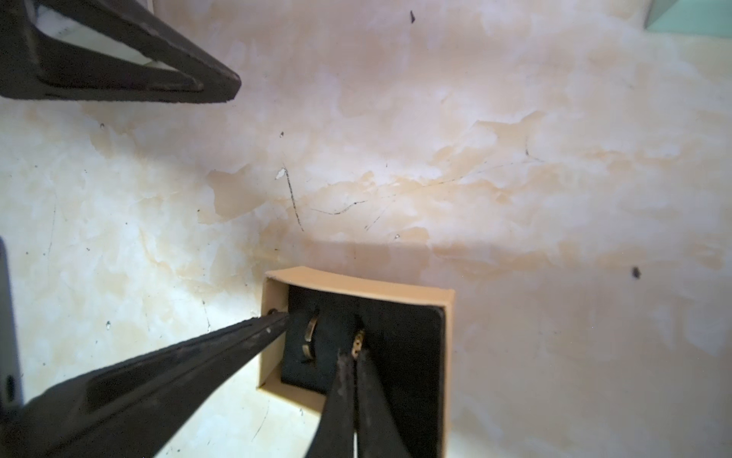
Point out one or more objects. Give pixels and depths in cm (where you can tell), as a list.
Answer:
- black insert (403, 348): 9.6 cm
- studded ring (358, 341)
- open tan box (357, 285)

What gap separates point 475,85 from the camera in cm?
12.4

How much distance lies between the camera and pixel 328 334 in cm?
11.0

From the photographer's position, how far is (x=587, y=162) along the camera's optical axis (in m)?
0.11

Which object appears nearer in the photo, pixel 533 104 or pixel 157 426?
pixel 157 426

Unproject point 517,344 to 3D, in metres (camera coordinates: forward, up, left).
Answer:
(0.111, -0.050, -0.070)

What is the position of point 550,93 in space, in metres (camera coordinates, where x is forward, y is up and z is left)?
(0.116, 0.054, -0.089)

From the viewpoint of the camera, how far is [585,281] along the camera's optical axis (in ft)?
0.35

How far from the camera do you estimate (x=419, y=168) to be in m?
0.13

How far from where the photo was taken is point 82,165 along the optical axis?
0.592ft

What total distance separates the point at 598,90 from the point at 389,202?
0.10 m

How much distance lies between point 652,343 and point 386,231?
11.3 cm

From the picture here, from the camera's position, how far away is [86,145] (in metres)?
0.18

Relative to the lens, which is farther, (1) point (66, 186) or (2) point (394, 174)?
(1) point (66, 186)

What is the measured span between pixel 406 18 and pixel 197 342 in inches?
6.73

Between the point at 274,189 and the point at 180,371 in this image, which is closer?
the point at 180,371

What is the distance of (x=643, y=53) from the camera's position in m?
0.11

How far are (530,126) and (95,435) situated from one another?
0.556ft
